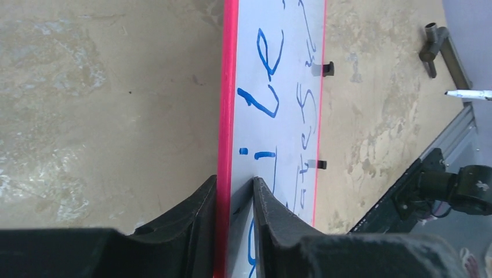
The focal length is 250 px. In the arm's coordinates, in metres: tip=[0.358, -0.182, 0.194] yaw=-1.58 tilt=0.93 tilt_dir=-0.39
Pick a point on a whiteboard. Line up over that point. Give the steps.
Whiteboard: at (268, 138)
Going straight down, the gripper lands at: (177, 160)
Error right in the image ≈ 0.022 m
Error up in the image ≈ 0.026 m
Image right, in the arm's axes = (cos(yaw), sin(yaw)) = (cos(-1.58), sin(-1.58)) = (-0.009, -1.000)
Image up, in the arm's axes = (-sin(yaw), cos(yaw)) = (1.000, -0.009)
Move = error right × image right + error up × image up = 0.022 × (-0.009, -1.000) + 0.026 × (1.000, -0.009) = (0.026, -0.022) m
Goal = tip + move = (0.358, -0.182) + (0.026, -0.022) = (0.384, -0.204) m
Distance to move = √(0.026² + (-0.022)²) = 0.034 m
Already lined up (within 0.02 m)? 0.034 ≥ 0.02, so no
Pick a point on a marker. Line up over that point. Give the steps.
Marker: at (465, 94)
Going straight down, the gripper lands at: (177, 160)
Error right in the image ≈ 0.256 m
Error up in the image ≈ 0.075 m
Image right, in the arm's axes = (cos(yaw), sin(yaw)) = (cos(-1.58), sin(-1.58)) = (-0.009, -1.000)
Image up, in the arm's axes = (-sin(yaw), cos(yaw)) = (1.000, -0.009)
Move = error right × image right + error up × image up = 0.256 × (-0.009, -1.000) + 0.075 × (1.000, -0.009) = (0.073, -0.257) m
Goal = tip + move = (0.358, -0.182) + (0.073, -0.257) = (0.431, -0.439) m
Distance to move = √(0.073² + (-0.257)²) = 0.267 m
Already lined up (within 0.02 m)? 0.267 ≥ 0.02, so no
